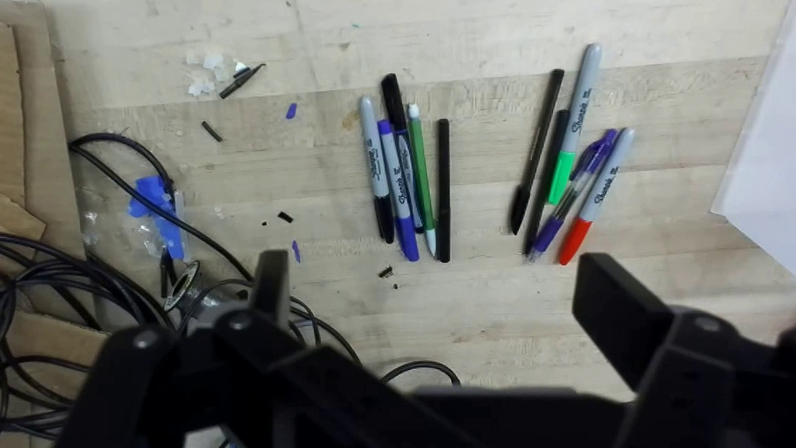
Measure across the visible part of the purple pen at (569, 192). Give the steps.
Real size ~ 13.2 cm
Opposite edges: (528, 257), (611, 129)
Size in the image = sqrt((611 - 528)**2 + (257 - 129)**2) = 153 px
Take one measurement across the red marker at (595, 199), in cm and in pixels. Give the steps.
Real size ~ 13.3 cm
Opposite edges: (561, 264), (632, 129)
Size in the image = sqrt((632 - 561)**2 + (264 - 129)**2) = 153 px
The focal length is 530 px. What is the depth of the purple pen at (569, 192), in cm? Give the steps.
Distance = focal length * real size / size in the image = 530 * 13.2 / 153 = 45.7 cm
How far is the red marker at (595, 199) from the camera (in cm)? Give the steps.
Distance = focal length * real size / size in the image = 530 * 13.3 / 153 = 46.1 cm
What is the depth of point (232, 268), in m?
0.500
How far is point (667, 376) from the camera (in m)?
0.091
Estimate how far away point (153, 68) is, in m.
0.406
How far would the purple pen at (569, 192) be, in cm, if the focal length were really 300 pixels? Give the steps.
Distance = focal length * real size / size in the image = 300 * 13.2 / 153 = 25.9 cm
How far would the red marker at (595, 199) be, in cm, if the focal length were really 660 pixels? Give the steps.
Distance = focal length * real size / size in the image = 660 * 13.3 / 153 = 57.4 cm
